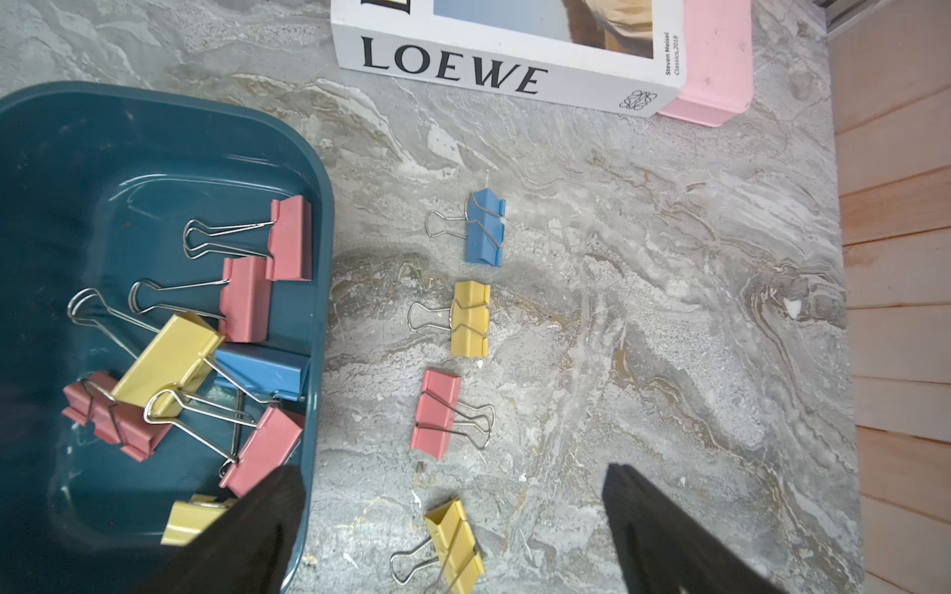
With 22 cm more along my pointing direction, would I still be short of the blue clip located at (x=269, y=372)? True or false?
False.
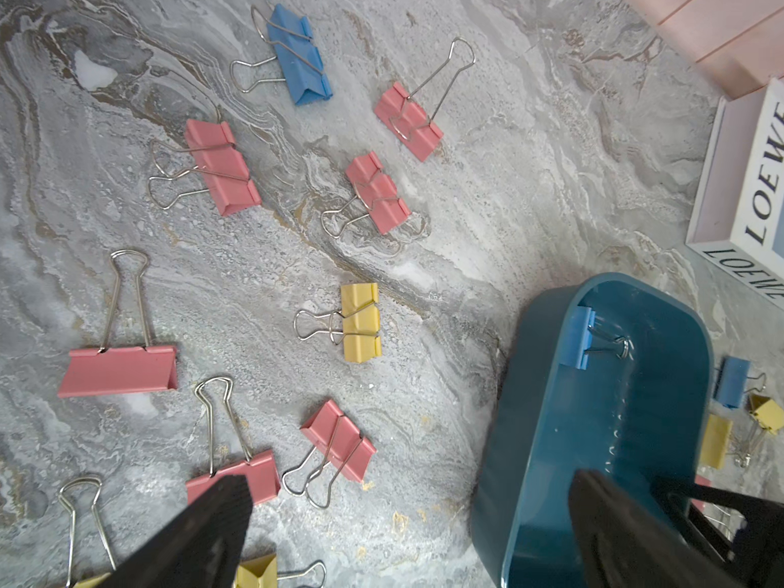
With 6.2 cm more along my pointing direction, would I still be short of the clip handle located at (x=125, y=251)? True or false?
True.
